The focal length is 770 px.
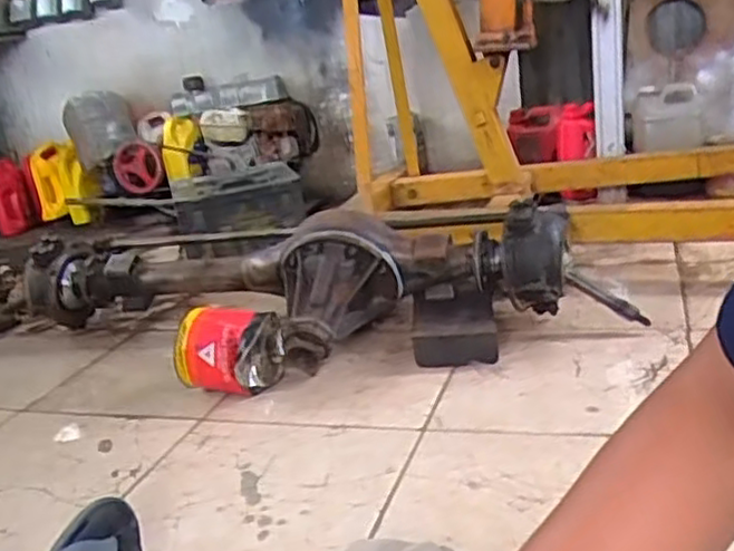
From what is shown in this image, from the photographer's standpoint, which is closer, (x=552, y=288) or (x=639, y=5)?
(x=552, y=288)

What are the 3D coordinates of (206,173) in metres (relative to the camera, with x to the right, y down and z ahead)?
(-0.535, -0.341, 2.588)

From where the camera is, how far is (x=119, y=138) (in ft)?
8.226

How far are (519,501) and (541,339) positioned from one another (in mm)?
535

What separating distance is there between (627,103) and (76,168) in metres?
1.801

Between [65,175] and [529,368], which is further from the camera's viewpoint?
[65,175]

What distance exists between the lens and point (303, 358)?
4.753 feet

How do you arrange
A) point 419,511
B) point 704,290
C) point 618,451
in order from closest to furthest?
point 618,451
point 419,511
point 704,290

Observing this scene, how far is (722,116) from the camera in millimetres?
2284

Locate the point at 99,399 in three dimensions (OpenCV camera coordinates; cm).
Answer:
(-51.2, 23.9, 148.4)

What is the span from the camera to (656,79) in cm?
230.2

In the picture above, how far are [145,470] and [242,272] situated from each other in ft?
1.802

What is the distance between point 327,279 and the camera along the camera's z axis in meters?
1.501

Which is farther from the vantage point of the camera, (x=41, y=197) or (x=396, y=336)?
(x=41, y=197)

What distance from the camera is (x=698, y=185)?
2.137 m

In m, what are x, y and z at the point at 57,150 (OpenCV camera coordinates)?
(-1.060, -0.430, 2.650)

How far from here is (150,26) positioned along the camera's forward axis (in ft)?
7.903

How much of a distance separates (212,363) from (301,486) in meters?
0.362

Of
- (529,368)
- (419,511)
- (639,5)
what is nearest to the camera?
(419,511)

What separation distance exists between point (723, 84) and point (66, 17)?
1978 millimetres

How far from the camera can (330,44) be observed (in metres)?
2.565

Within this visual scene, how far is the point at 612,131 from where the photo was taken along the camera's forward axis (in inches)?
86.03

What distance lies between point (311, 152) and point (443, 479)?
1794mm
